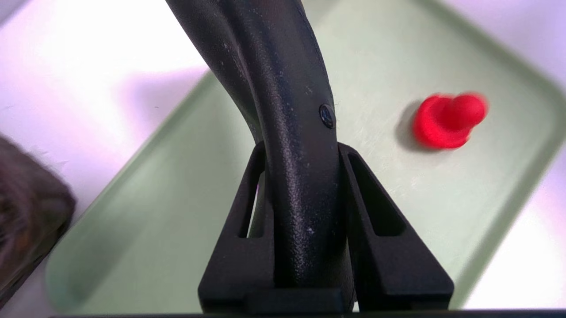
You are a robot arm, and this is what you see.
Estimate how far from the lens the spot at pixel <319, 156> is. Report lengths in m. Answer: 0.092 m.
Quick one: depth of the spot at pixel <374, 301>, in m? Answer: 0.068 m.
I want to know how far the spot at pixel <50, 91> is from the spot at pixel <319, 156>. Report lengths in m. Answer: 0.265 m.
